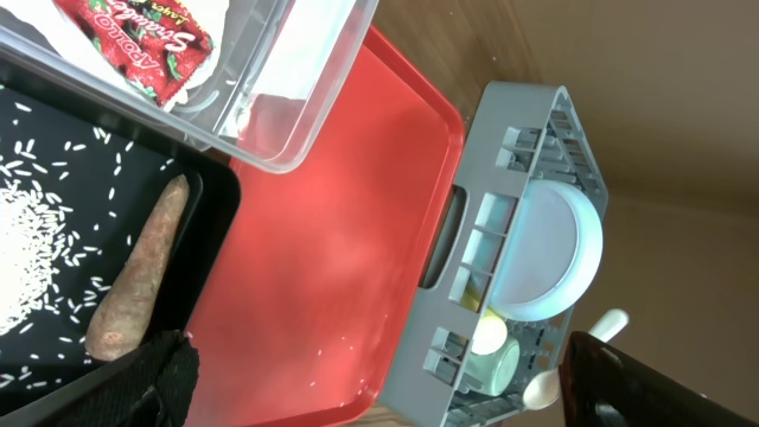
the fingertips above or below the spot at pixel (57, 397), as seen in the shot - above
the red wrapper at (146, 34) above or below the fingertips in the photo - above
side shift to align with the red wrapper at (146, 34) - left by 13 centimetres
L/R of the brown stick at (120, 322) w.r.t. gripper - left
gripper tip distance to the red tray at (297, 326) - 31 centimetres
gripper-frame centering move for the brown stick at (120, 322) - left by 16 centimetres, then down by 9 centimetres
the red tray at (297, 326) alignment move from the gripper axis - left by 8 centimetres, then down by 20 centimetres
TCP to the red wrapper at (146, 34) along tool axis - 17 centimetres
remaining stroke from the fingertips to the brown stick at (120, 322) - 11 centimetres
